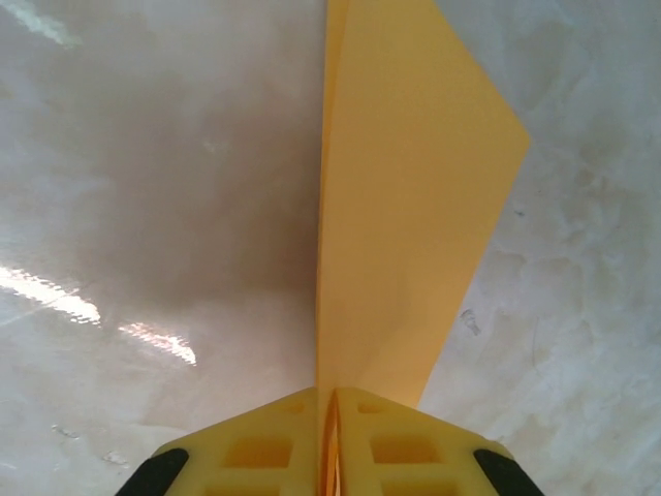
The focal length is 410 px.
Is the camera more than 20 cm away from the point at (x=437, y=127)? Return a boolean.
false
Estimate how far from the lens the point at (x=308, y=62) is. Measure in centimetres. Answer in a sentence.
The estimated depth of the point at (x=308, y=62) from the camera is 9.9 cm.
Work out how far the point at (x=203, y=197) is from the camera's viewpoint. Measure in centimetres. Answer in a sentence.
The z-distance from the camera to the point at (x=203, y=197) is 10.2 cm.
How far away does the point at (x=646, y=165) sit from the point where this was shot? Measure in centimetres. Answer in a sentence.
Looking through the camera, the point at (x=646, y=165) is about 15.8 cm away.
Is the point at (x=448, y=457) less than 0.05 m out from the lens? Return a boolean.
false
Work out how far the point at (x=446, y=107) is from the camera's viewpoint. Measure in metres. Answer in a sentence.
The distance from the camera to the point at (x=446, y=107) is 0.118 m.
